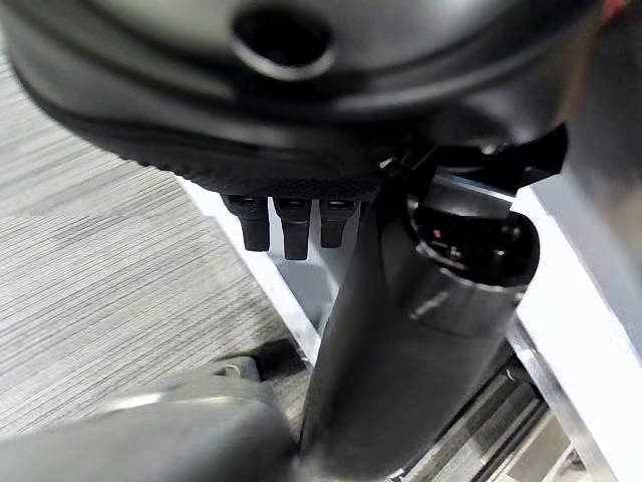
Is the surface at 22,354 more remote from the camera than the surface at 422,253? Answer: Yes.
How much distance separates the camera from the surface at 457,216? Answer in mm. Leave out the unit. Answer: 70
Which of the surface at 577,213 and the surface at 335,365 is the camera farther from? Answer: surface at 577,213
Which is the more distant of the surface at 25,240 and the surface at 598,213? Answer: surface at 25,240
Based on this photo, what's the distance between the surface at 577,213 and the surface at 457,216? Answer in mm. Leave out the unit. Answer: 121
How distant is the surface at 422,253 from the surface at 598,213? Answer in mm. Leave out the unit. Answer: 134
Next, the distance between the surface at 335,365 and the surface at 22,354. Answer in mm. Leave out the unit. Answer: 742
